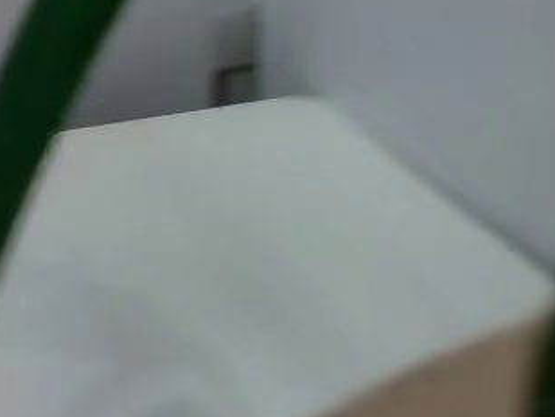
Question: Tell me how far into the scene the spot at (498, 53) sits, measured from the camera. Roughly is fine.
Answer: 63 centimeters

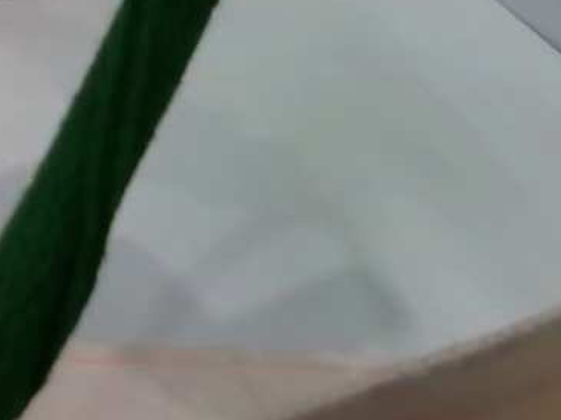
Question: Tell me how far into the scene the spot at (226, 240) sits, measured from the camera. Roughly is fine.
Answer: 43 centimeters

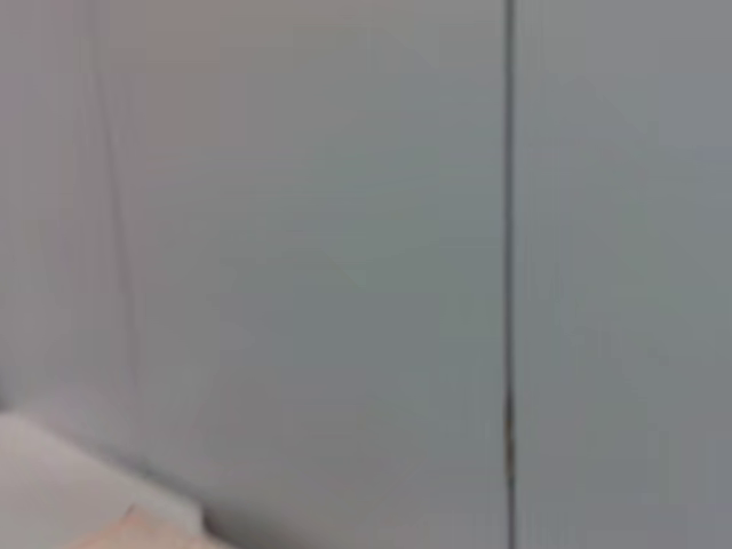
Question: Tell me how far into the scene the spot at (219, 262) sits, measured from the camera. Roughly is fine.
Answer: 53 centimeters

